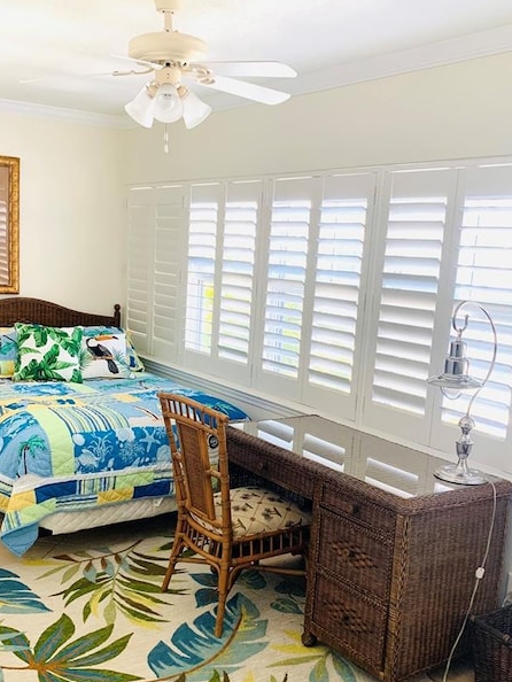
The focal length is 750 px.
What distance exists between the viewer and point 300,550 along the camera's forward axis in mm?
3270

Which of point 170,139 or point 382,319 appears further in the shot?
point 170,139

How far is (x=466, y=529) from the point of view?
2.75 metres

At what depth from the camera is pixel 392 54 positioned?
3.41 m

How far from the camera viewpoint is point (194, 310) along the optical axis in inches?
192

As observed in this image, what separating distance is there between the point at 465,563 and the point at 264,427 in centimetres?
113

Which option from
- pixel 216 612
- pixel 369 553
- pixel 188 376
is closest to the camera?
pixel 369 553

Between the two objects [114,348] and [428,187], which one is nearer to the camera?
[428,187]

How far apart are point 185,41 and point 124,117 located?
9.85ft

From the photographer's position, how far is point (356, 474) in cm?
284

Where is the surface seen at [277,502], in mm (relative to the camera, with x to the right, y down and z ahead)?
(94, 714, 3289)

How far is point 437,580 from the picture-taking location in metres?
2.68

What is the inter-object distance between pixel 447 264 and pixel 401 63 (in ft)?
3.06

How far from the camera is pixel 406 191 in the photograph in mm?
3386

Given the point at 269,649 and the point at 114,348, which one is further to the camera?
the point at 114,348

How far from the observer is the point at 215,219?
4613mm

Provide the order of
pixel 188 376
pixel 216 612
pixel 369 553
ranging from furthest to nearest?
pixel 188 376 → pixel 216 612 → pixel 369 553

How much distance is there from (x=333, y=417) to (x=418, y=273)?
0.86 meters

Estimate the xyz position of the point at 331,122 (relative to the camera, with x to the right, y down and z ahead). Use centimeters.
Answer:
(37, -107, 381)

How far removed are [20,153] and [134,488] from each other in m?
2.74

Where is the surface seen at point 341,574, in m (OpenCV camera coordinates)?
(0.32, 0.89, 2.81)

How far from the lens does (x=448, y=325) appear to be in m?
3.18

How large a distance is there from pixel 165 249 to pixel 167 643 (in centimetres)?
289
